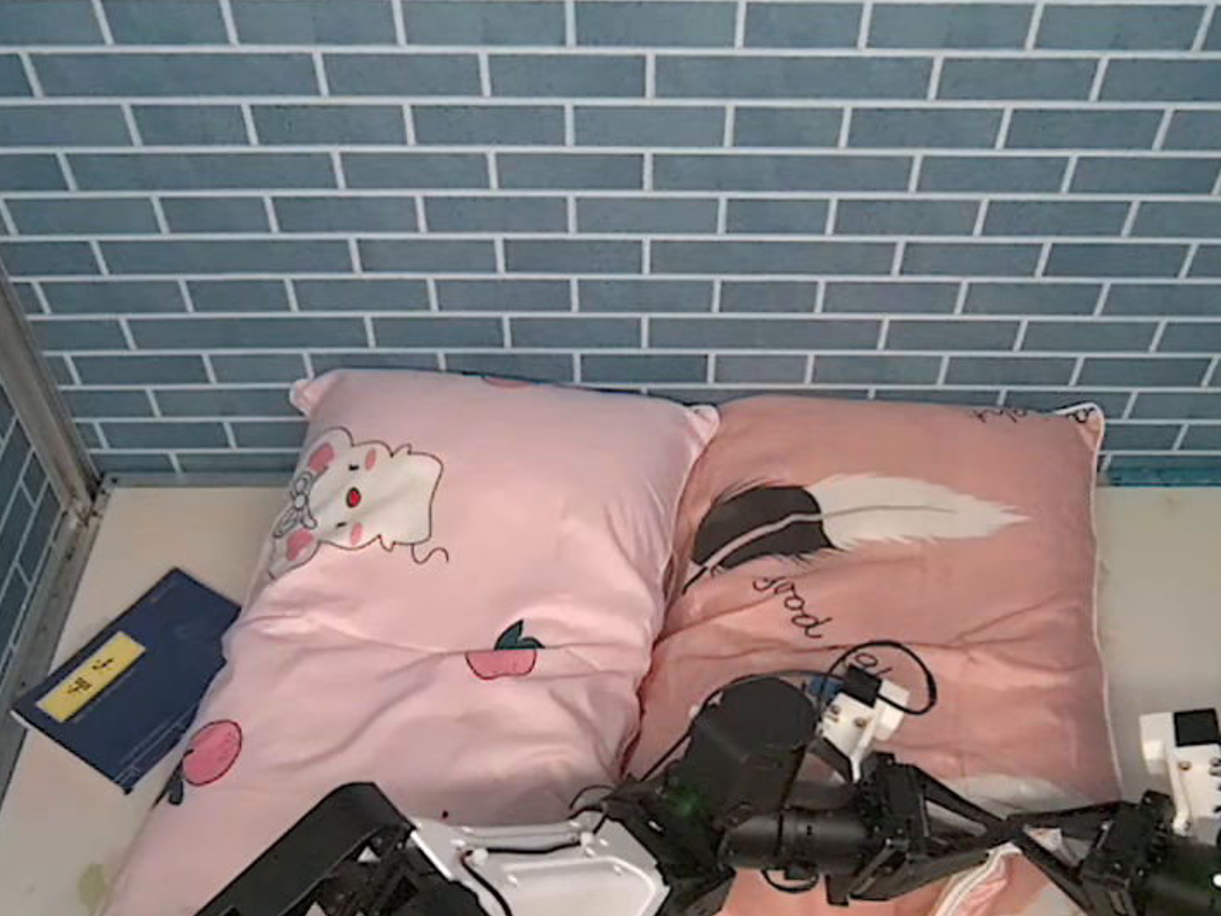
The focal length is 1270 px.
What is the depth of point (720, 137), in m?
1.00
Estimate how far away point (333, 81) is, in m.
0.96
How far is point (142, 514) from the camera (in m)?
1.23
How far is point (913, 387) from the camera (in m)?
1.19
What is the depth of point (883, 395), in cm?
120.2
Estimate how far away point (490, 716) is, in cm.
92.3
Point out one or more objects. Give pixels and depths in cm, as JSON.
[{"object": "dark blue notebook", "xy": [133, 689], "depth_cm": 107.5}]
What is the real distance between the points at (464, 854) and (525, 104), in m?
0.64
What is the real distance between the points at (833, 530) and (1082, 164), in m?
0.35
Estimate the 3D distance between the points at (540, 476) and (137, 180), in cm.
40.1
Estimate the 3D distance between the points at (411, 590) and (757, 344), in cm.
39.4
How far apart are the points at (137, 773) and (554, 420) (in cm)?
46.2
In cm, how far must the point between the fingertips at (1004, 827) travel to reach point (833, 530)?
34.7
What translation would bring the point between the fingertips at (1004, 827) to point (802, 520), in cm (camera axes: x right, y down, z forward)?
-9.4, -21.3, 27.3
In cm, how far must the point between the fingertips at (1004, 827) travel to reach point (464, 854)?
40.5
